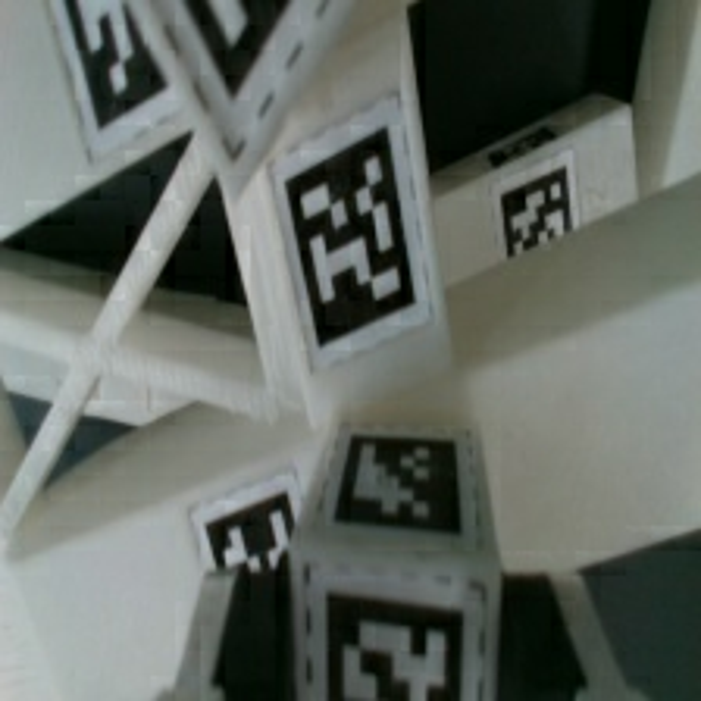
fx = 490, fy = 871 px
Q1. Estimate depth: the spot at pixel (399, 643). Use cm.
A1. About 6.8 centimetres from the camera.

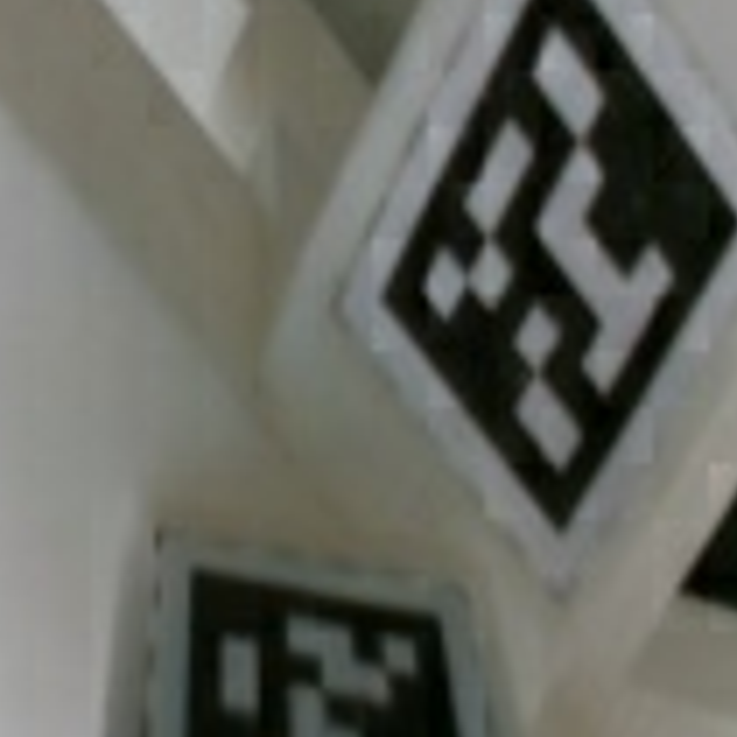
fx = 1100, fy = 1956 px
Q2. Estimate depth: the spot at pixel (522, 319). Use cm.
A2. About 9.4 centimetres from the camera.

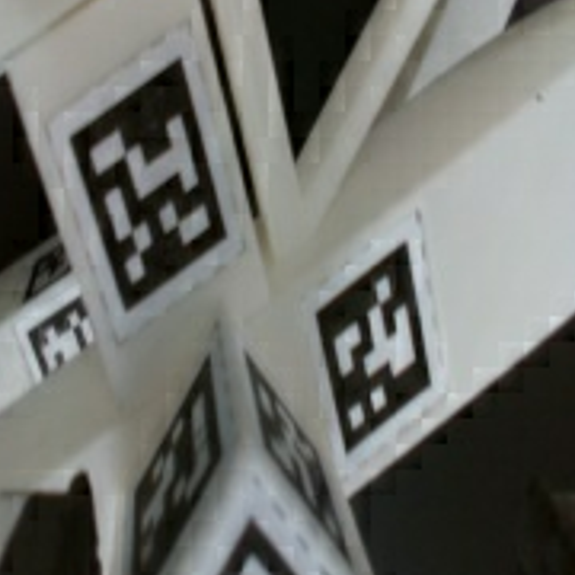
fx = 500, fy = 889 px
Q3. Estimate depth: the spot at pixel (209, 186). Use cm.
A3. About 9.3 centimetres from the camera.

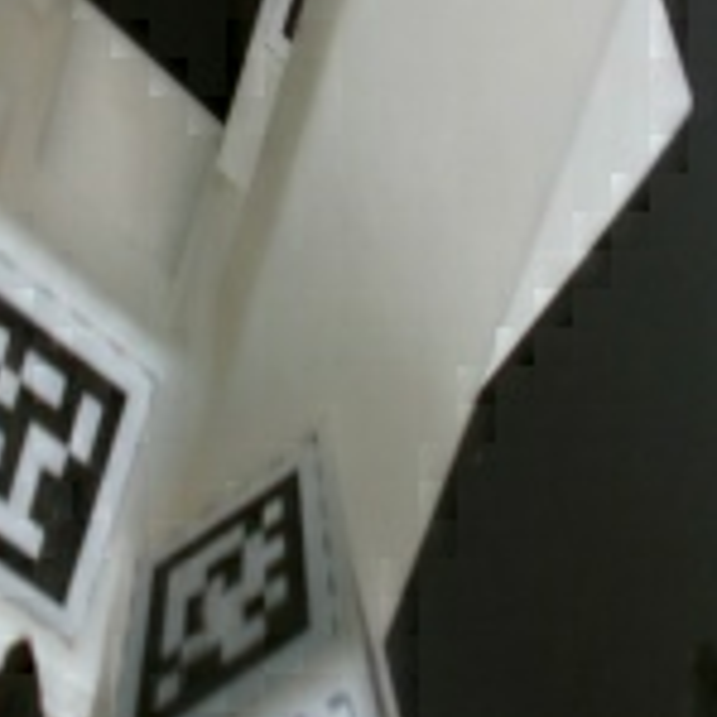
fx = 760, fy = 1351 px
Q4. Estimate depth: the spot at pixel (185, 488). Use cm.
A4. About 10.2 centimetres from the camera.

